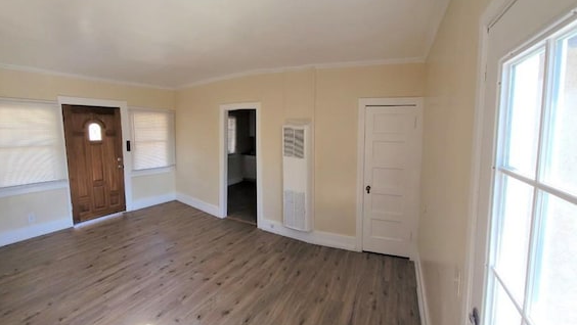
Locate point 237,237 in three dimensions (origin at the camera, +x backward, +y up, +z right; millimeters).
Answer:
(-3683, -1116, -765)

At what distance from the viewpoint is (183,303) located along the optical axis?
228cm

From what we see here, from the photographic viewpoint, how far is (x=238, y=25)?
2079 mm

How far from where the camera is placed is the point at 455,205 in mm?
1335

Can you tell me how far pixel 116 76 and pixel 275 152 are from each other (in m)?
2.91

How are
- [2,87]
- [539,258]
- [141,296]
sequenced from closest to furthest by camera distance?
[539,258] < [141,296] < [2,87]

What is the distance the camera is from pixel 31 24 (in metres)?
1.95

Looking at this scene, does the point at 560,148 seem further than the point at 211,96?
No

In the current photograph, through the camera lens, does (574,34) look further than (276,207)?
No

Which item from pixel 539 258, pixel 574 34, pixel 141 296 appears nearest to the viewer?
pixel 574 34

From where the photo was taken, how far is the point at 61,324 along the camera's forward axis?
1965mm

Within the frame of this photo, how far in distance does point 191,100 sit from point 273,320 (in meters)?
4.14

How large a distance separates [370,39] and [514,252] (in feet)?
7.22

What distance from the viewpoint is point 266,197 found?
12.9 feet

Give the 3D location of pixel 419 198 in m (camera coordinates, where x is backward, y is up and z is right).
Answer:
(-3.03, -0.42, 1.52)

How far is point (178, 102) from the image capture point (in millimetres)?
5149

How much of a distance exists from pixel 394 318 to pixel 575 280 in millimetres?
2002

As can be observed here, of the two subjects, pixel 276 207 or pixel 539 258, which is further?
pixel 276 207

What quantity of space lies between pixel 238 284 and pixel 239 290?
103 mm

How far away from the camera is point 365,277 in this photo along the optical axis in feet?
9.14

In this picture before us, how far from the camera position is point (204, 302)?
2.30 meters

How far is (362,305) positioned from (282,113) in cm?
250

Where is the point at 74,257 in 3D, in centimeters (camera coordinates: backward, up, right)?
(-299, -119, -269)
